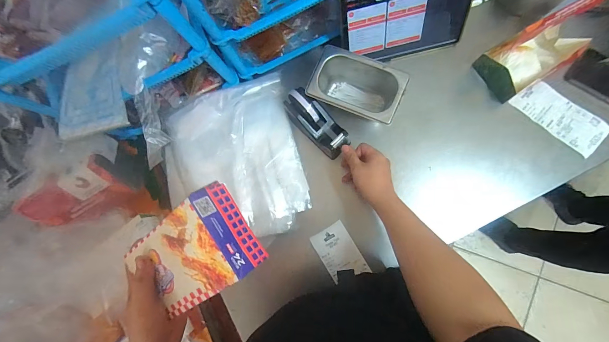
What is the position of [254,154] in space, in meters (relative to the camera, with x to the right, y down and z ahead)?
(-0.108, -0.034, 0.607)

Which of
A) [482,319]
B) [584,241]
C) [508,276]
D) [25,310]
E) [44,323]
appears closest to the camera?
[482,319]

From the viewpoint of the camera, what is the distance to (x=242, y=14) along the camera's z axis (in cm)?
49.9

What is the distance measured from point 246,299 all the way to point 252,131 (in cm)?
35.8

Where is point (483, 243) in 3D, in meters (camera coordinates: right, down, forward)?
(0.849, 0.345, 1.317)

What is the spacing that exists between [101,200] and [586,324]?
1930 mm

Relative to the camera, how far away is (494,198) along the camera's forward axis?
1.889 feet

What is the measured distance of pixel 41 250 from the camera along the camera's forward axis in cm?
55.0

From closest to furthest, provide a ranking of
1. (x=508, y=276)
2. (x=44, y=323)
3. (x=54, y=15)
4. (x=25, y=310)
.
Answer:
(x=54, y=15), (x=44, y=323), (x=25, y=310), (x=508, y=276)

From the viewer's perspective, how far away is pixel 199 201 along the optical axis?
32.1 cm

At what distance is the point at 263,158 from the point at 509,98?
517 millimetres

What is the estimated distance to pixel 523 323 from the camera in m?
1.29

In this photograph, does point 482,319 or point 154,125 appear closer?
point 482,319

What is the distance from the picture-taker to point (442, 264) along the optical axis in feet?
1.24

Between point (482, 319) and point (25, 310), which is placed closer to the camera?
point (482, 319)

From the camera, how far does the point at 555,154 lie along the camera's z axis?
0.56m

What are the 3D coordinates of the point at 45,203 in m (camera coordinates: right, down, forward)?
(-0.510, 0.064, 0.563)

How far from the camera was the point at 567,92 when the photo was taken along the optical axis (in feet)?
1.89

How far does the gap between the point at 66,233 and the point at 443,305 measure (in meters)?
0.66

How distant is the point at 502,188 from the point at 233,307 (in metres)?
0.62

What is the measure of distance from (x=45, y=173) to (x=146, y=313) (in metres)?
0.39

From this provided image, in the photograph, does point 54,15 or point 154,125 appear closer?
point 54,15

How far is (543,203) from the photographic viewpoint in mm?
1361
